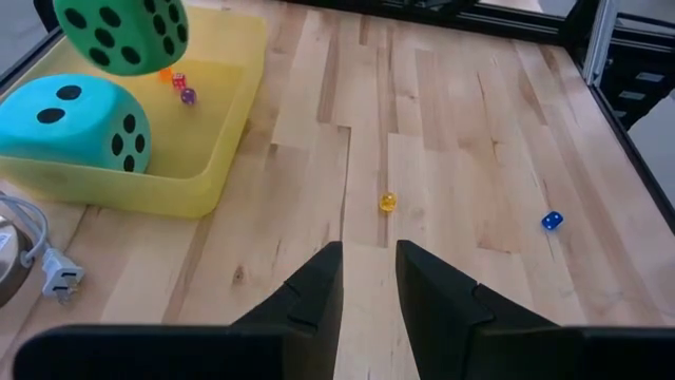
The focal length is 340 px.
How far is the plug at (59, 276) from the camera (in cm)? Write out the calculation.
Real size ~ 2.8 cm
Endpoints: (42, 268), (77, 285)
Apparent size = sqrt((77 - 42)**2 + (285 - 268)**2) = 39 px
Distance from the camera = focal length * real size / apparent size = 340 * 2.8 / 39 = 24.4 cm
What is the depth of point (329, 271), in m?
0.081
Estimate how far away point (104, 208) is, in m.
0.299
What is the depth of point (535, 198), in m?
0.370
